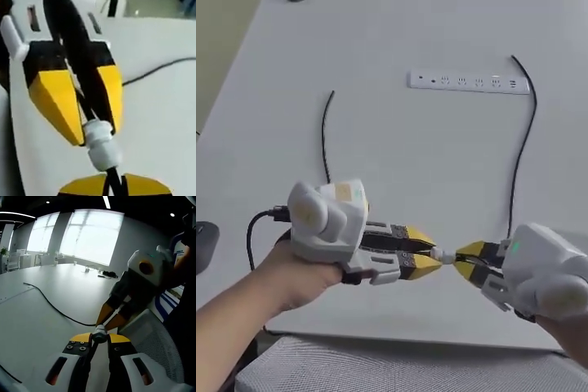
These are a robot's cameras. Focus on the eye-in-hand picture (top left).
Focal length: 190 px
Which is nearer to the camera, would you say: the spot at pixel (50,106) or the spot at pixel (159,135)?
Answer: spot at pixel (50,106)
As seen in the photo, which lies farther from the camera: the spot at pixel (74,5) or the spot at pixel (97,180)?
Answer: spot at pixel (74,5)
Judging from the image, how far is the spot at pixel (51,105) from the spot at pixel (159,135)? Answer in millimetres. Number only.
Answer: 270
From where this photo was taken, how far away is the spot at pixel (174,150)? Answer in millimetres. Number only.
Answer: 310
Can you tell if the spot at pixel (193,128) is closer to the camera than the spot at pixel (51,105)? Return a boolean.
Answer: false
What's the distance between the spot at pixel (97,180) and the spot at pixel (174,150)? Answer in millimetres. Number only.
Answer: 252
